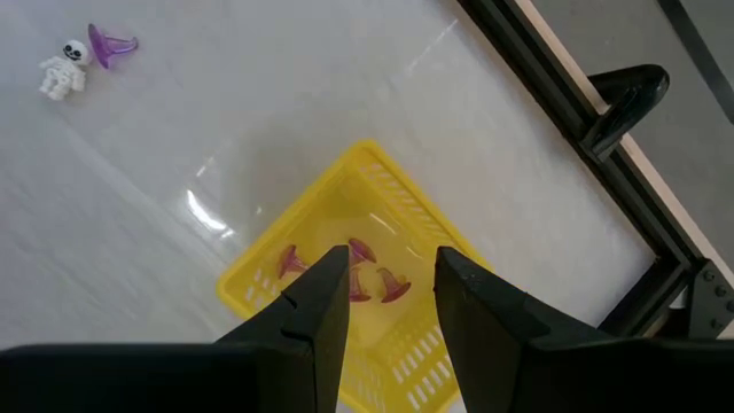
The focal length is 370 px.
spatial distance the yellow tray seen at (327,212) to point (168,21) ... 14.9 centimetres
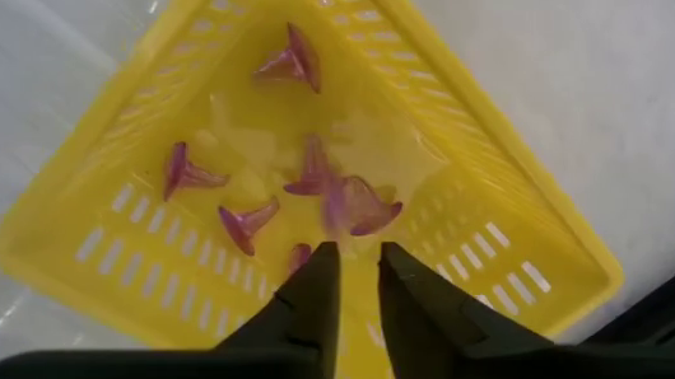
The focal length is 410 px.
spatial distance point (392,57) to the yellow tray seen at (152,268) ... 10.1 centimetres
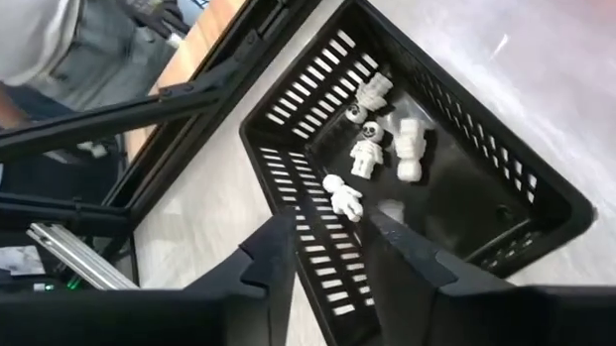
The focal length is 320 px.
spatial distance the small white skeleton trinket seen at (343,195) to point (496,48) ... 11.9 centimetres
